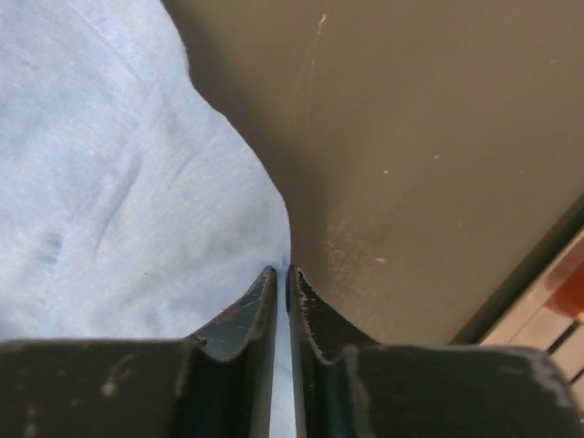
The distance between the lens and point [160, 266] is one hundred fifty-five millimetres.
The distance separating point [376, 245] and point [160, 266] is roughly ninety-seven millimetres.
The distance between the lens and point [274, 311] is ninety-four millimetres.
The camera depth at point [376, 245] is one hundred sixty-four millimetres.
Relative to the camera, point [66, 305] sits at a depth of one hundred fifty-five millimetres.
Point [39, 193] lies at roughly one hundred forty-three millimetres from the camera.
The distance between the lens and point [36, 193] is one hundred forty-three millimetres.
The camera is separated from point [53, 221] by one hundred forty-seven millimetres.
